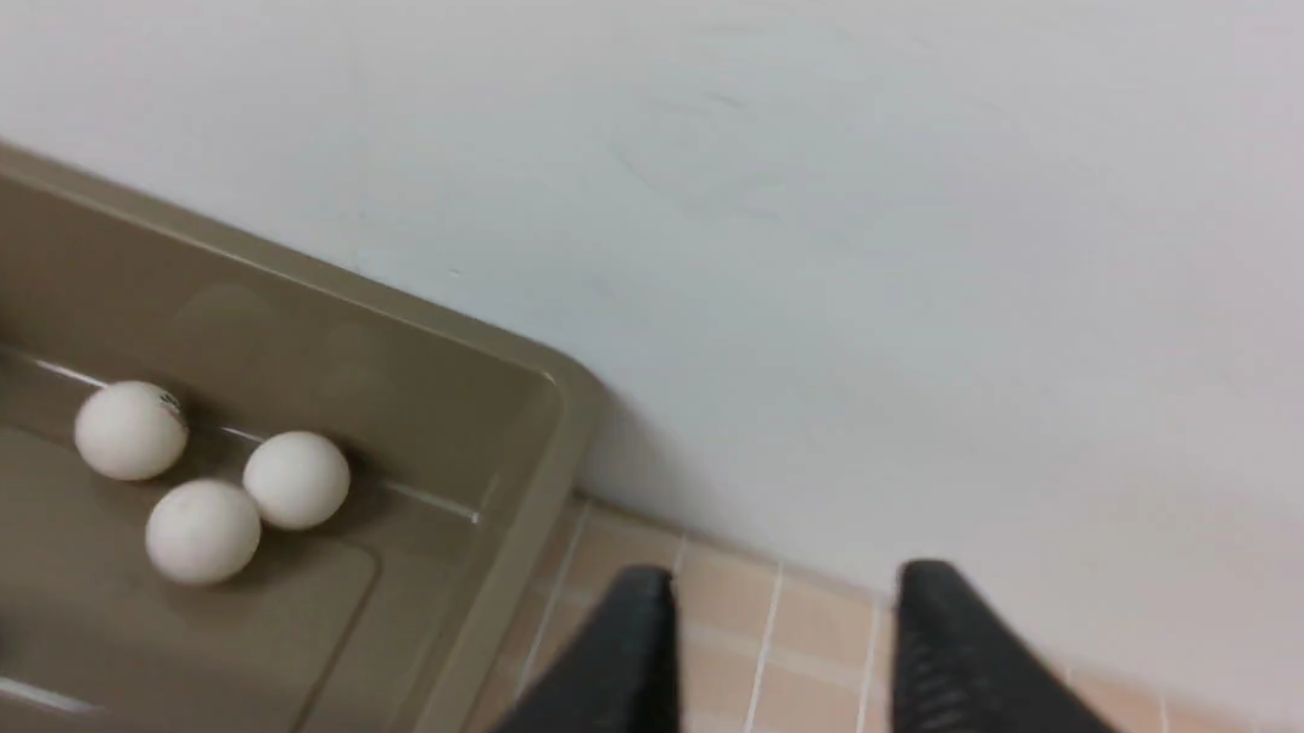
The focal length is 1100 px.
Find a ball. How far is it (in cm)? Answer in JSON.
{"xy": [129, 426], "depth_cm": 41.5}
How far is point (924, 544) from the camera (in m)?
0.45
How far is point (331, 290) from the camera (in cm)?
40.9
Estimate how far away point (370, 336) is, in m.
0.41
